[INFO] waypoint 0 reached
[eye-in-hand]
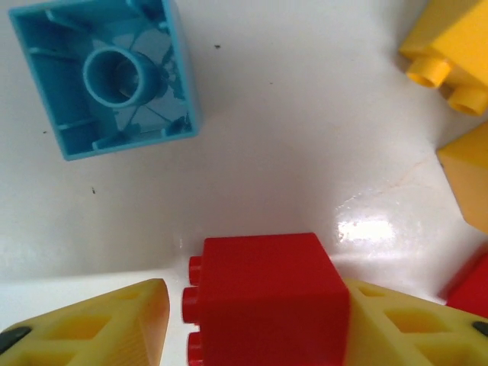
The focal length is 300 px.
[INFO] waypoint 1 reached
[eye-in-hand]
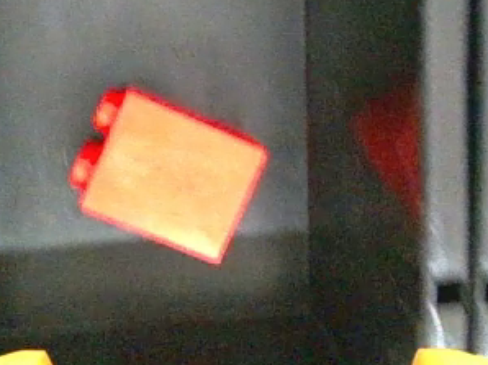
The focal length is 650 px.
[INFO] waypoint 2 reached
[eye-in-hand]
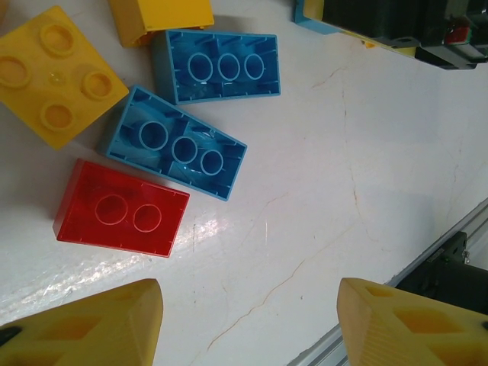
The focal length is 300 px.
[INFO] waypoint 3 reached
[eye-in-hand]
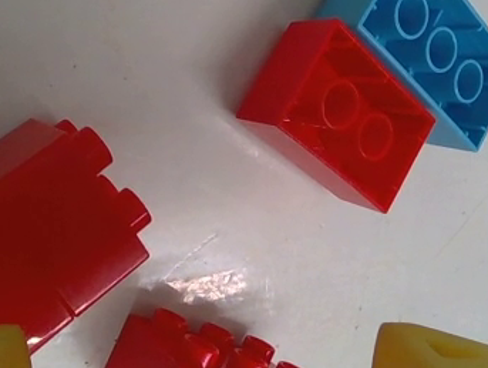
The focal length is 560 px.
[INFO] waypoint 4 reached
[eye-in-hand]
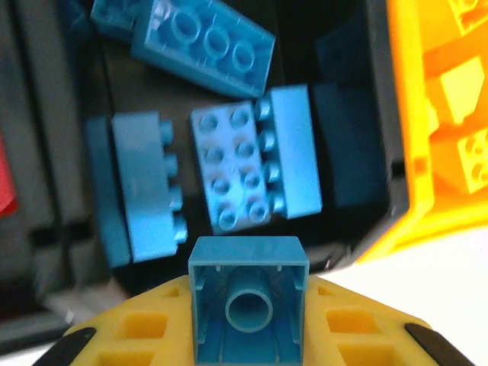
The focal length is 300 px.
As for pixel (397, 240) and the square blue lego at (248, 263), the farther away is pixel (397, 240).
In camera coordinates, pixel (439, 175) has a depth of 7 inches.
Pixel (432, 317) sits 9 inches from the camera.
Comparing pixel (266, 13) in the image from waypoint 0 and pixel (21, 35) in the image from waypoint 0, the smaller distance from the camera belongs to pixel (21, 35) in the image from waypoint 0.
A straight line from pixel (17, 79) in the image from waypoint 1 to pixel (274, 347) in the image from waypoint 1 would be 4 inches long.
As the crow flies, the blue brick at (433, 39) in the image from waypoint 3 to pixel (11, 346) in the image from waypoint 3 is 5 inches.
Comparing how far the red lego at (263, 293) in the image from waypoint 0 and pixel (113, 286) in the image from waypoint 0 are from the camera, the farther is pixel (113, 286) in the image from waypoint 0.
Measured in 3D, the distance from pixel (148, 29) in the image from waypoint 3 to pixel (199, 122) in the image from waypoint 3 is 1 inch.
